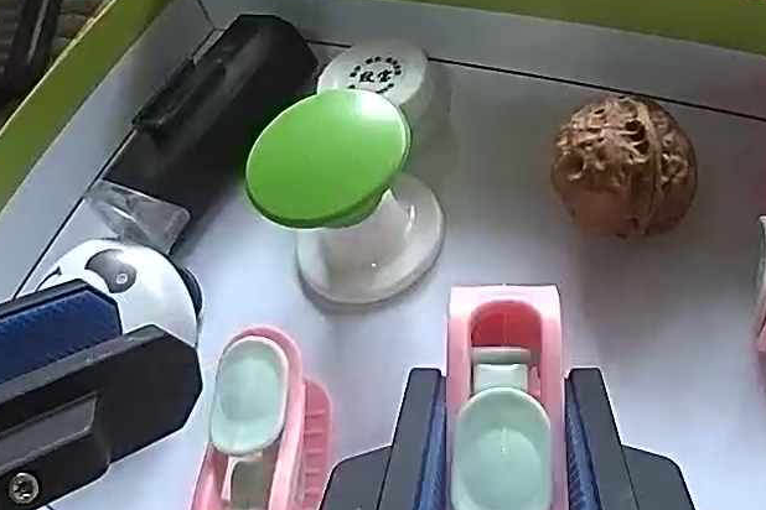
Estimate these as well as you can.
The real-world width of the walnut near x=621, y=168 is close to 28 mm.
